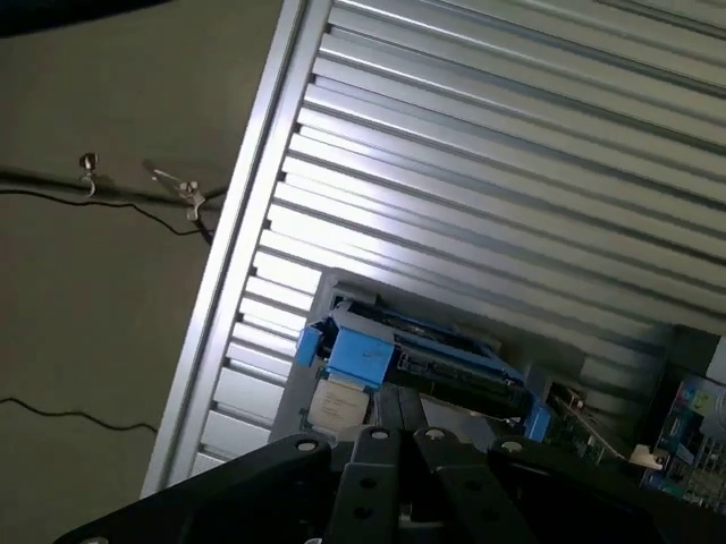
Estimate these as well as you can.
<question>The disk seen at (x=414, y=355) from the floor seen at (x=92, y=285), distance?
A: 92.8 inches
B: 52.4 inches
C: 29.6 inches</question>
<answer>B</answer>
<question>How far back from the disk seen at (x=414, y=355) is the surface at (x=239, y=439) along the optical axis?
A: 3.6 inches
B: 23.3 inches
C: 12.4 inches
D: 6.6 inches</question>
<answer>D</answer>
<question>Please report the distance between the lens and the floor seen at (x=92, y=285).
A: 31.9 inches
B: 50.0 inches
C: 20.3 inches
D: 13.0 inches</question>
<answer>B</answer>
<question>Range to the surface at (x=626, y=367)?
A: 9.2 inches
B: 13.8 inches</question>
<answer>B</answer>
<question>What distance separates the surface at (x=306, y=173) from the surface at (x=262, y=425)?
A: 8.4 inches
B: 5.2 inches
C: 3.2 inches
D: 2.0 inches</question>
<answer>A</answer>
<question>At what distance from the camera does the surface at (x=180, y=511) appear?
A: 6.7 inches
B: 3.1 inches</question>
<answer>B</answer>
